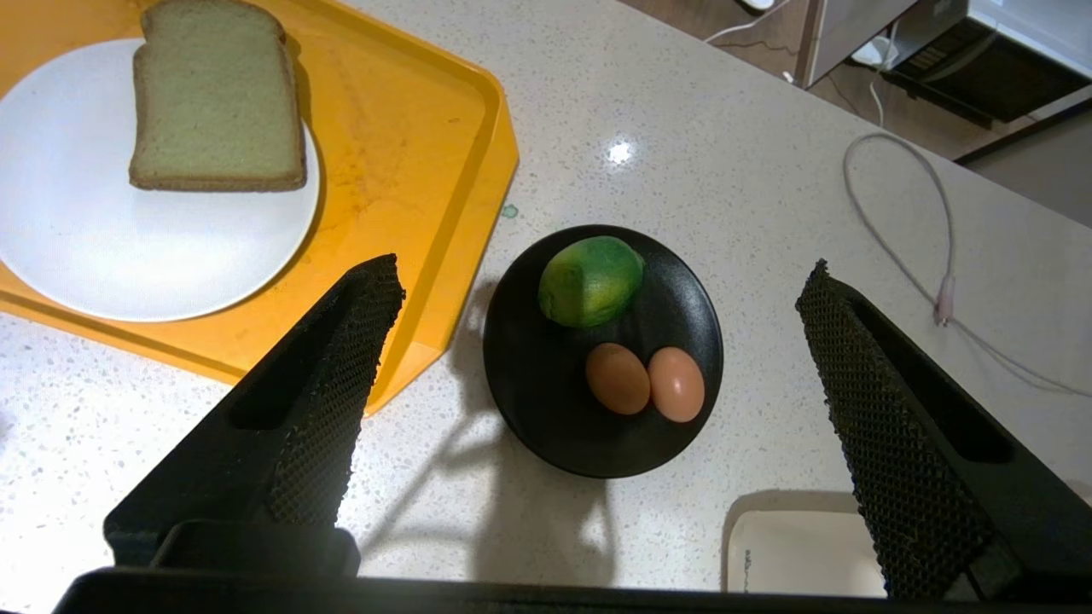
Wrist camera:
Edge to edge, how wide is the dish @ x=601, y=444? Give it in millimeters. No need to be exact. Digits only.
199
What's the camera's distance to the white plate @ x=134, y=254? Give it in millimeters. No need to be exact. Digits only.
371
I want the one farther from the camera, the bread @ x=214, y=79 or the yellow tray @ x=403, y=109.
yellow tray
